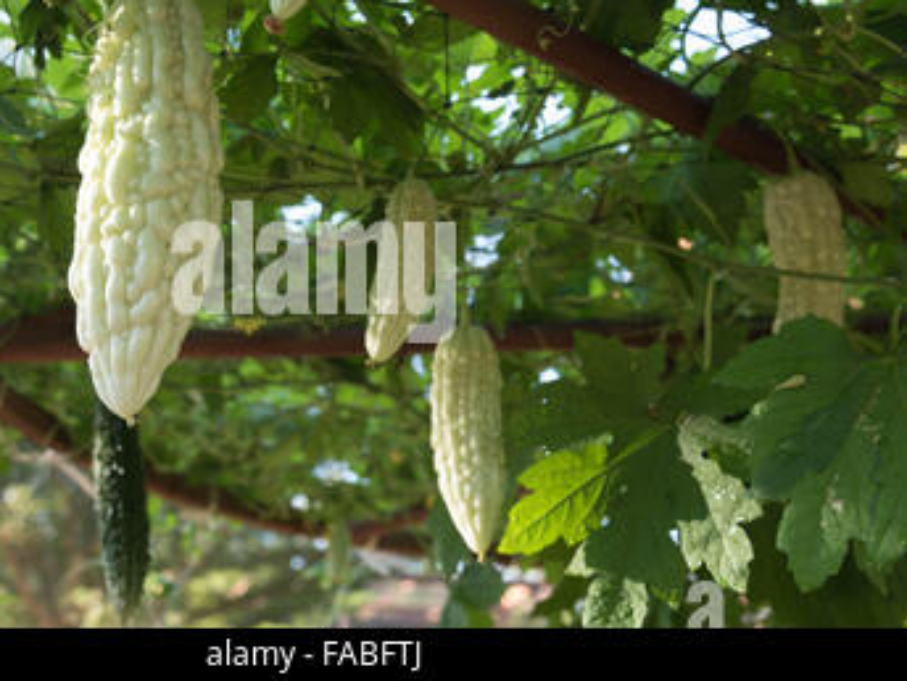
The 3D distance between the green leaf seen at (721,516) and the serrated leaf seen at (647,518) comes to 5 cm.
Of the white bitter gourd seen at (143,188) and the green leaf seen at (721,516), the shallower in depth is the white bitter gourd.
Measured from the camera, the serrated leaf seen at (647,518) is 141 cm away.
